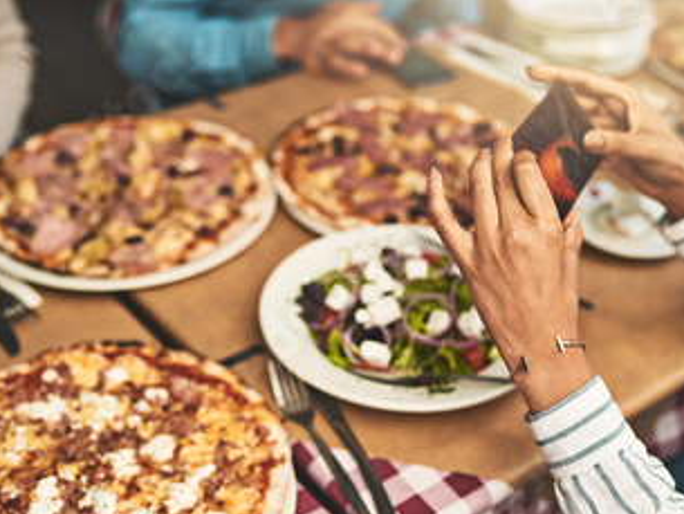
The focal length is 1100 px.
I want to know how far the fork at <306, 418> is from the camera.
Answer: approx. 931 mm
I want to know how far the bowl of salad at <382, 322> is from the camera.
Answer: approx. 966 mm
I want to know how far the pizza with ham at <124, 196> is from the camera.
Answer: approx. 1171 mm
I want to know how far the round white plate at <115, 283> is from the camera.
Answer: approx. 1040 mm
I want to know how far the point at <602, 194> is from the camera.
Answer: approx. 1207 mm
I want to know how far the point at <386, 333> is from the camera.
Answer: approx. 969 mm
